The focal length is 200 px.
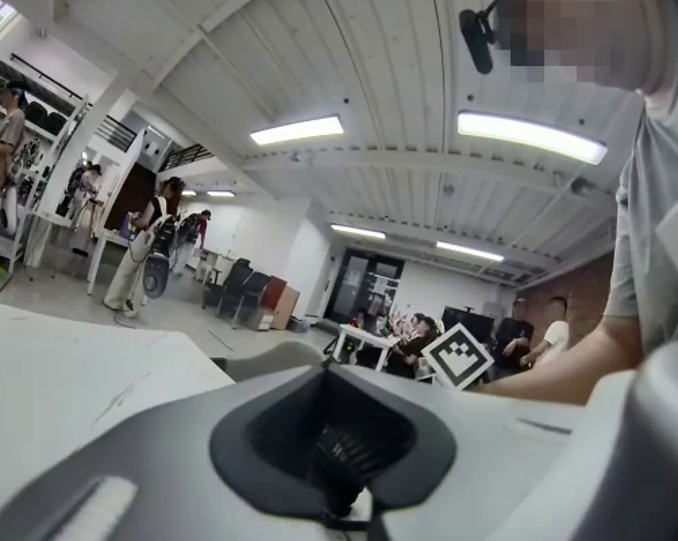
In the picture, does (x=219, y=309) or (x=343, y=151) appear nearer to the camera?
(x=343, y=151)

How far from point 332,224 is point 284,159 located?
1803mm

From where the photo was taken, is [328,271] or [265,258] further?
[328,271]

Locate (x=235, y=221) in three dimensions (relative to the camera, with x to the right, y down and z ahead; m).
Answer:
(-2.500, -1.193, 4.503)

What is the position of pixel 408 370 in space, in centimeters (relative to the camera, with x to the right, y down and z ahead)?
(88.9, 125.4, 238.6)

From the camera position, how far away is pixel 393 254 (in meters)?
4.818

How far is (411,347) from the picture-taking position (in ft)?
8.295

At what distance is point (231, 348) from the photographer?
216.4 cm

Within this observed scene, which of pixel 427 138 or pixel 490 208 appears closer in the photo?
pixel 427 138

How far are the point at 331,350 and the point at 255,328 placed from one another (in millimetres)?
1342

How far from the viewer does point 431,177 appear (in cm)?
248.3

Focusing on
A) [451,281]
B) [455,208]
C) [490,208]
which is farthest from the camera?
[451,281]

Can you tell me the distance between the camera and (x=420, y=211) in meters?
3.418

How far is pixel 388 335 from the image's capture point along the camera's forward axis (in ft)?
9.437

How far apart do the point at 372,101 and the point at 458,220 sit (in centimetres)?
247.0

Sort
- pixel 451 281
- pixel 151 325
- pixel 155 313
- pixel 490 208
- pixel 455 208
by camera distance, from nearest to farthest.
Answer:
1. pixel 151 325
2. pixel 155 313
3. pixel 490 208
4. pixel 455 208
5. pixel 451 281

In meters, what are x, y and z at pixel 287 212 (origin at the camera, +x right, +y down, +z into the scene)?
(-1.100, -1.250, 4.162)

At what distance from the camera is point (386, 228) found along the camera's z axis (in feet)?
13.918

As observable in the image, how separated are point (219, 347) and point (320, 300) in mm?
3093

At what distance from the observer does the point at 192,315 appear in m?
2.592

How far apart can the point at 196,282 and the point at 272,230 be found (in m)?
2.235

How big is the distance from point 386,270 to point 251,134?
3.884m

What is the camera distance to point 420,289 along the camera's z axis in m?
4.820
